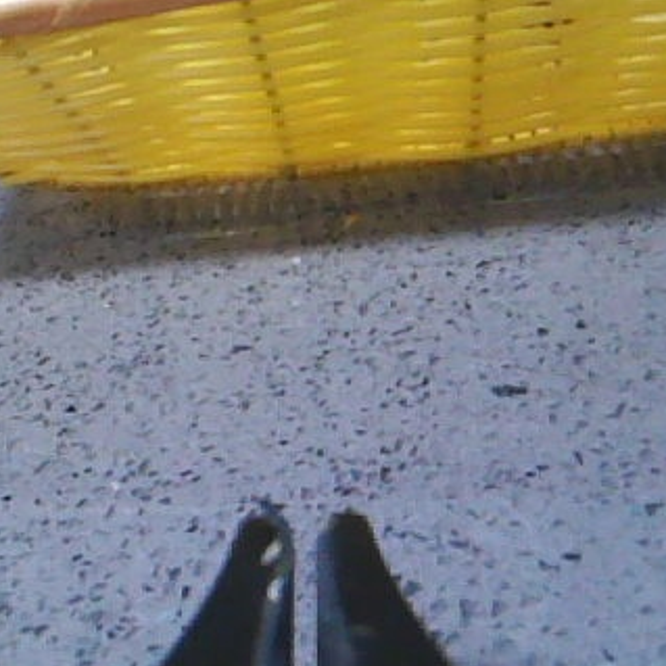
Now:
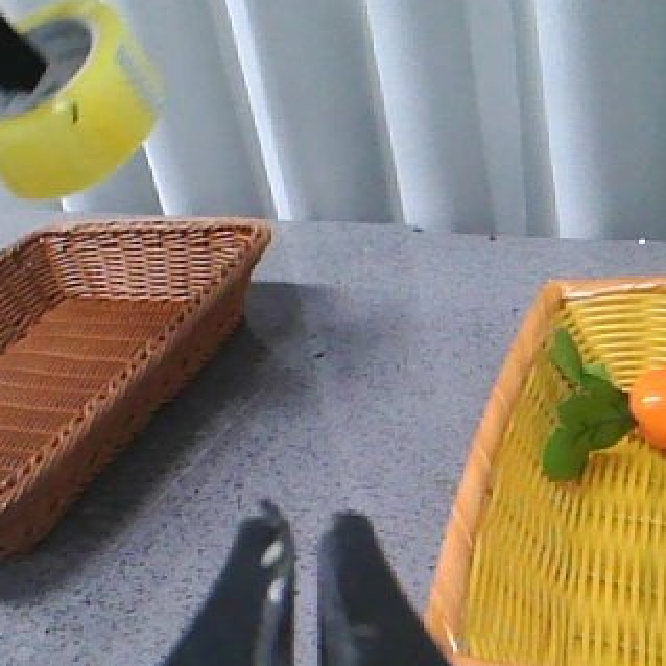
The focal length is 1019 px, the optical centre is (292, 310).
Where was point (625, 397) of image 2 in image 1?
out of view
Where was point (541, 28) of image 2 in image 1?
out of view
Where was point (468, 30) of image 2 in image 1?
out of view
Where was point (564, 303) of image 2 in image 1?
out of view
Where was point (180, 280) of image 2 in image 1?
out of view
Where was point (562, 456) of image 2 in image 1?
out of view
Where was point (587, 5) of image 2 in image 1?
out of view
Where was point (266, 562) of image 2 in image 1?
on the gripper
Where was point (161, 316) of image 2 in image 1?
out of view
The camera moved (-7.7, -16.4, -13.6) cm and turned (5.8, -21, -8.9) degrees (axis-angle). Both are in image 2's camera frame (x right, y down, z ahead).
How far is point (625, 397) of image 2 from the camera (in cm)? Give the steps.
In image 1: out of view, so can't triangulate
Estimated depth ≈ 51.9 cm
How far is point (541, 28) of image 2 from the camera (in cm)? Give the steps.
In image 1: out of view, so can't triangulate
Estimated depth ≈ 72.2 cm
